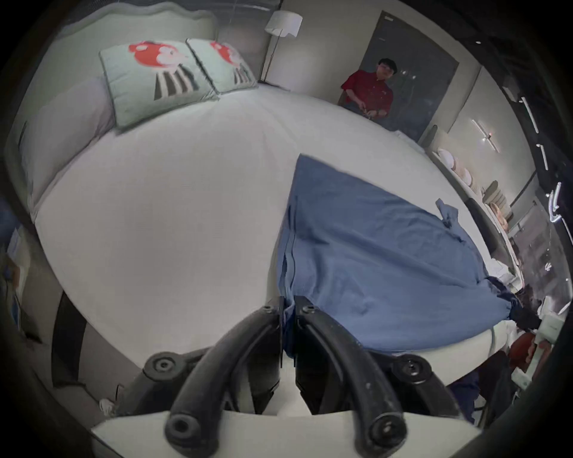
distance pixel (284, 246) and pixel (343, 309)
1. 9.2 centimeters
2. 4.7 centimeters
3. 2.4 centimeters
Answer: 1
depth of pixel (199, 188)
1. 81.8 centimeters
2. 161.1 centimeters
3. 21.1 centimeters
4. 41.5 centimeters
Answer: 3
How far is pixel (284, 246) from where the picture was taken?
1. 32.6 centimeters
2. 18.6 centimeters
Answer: 2
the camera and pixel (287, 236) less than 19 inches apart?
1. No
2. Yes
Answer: 2
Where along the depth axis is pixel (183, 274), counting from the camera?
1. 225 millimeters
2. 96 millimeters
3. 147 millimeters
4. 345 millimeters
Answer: 3
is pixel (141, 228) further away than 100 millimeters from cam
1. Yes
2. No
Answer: 1
